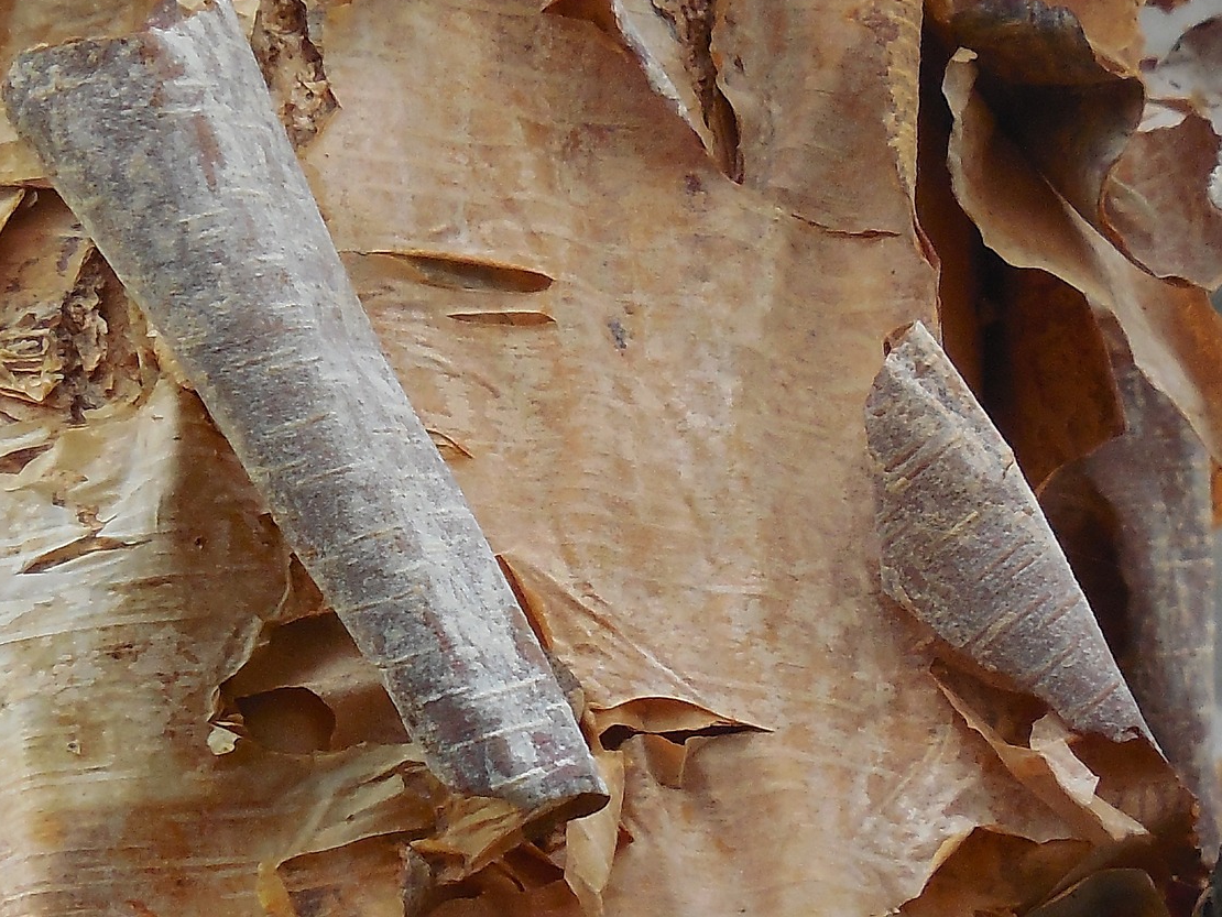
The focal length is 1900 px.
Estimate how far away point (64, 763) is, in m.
0.244
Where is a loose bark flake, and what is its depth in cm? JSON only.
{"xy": [299, 388], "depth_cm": 22.5}
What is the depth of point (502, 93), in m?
0.263
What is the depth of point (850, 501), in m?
0.268
